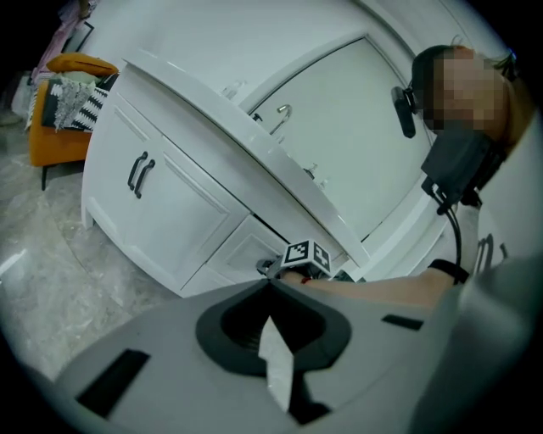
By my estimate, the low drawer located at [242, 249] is 339 millimeters from the camera.
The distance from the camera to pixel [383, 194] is 1017 millimeters.
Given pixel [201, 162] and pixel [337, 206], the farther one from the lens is pixel [337, 206].
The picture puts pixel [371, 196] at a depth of 1018 millimeters.
